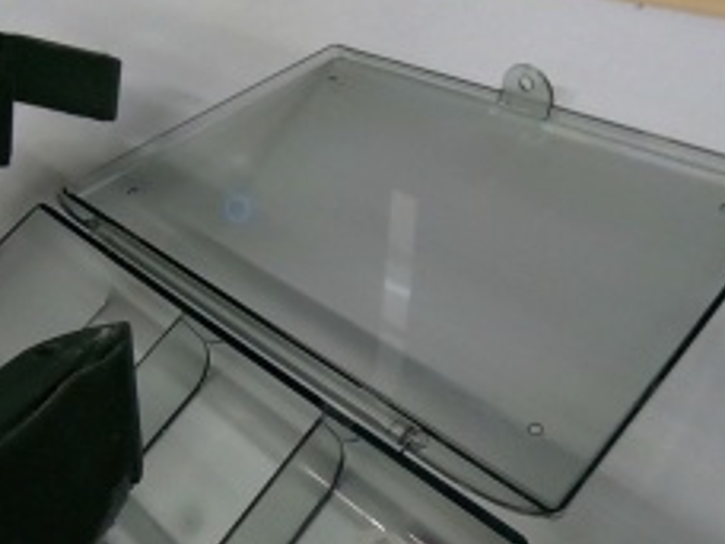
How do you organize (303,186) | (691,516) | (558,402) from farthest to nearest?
1. (303,186)
2. (558,402)
3. (691,516)

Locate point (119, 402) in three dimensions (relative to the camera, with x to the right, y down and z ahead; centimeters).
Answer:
(-2.9, 1.5, 8.2)

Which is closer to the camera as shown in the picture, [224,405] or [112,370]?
[112,370]

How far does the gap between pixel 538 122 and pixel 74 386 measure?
0.188 meters

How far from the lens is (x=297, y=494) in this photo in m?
0.179

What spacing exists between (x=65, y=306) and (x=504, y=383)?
16.1 cm

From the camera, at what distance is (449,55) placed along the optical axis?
0.864 ft

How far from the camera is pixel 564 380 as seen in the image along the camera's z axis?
17.5cm

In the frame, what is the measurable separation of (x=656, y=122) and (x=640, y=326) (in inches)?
2.85

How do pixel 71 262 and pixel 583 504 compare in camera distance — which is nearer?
pixel 583 504

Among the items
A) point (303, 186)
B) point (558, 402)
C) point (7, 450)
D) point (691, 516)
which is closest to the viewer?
point (7, 450)

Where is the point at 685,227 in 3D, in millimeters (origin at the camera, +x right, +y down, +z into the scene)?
(89, -12, 187)

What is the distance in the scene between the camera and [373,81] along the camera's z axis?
27.0 centimetres

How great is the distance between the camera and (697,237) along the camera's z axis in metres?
0.184

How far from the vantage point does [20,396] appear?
7.0cm

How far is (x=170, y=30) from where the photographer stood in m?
0.349

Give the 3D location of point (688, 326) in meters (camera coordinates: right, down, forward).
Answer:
(0.083, 0.014, 0.171)

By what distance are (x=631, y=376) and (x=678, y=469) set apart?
0.025m

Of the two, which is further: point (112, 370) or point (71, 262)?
point (71, 262)

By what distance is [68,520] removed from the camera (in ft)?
0.238

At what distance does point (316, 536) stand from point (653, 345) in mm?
98

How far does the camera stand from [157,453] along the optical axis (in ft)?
0.667

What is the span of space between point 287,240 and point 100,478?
0.537 feet
